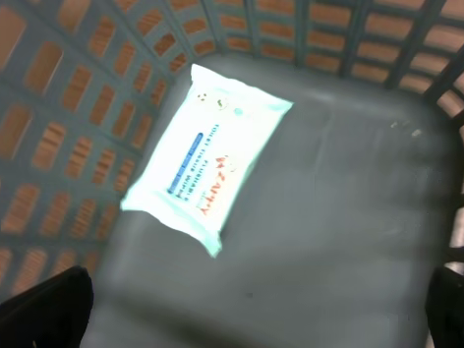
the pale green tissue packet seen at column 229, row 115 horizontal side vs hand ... Left
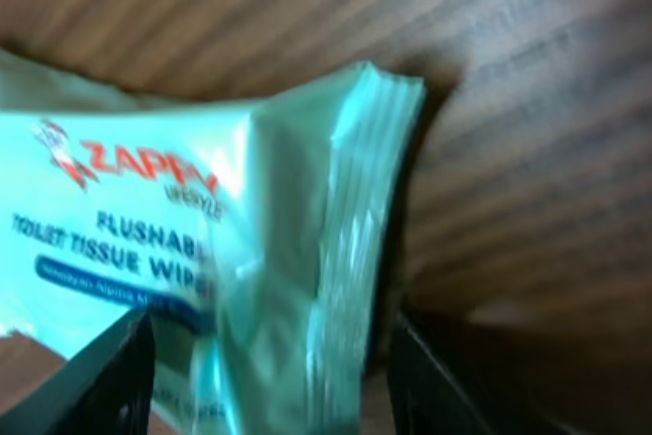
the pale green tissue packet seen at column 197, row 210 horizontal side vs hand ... Left
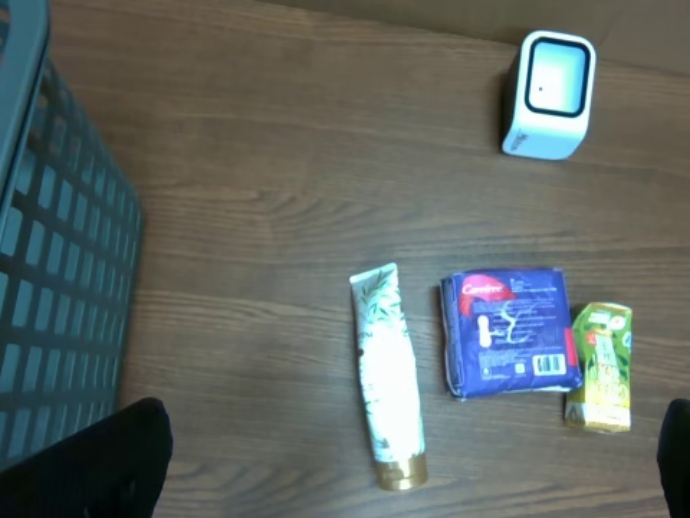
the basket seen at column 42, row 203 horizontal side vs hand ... Left
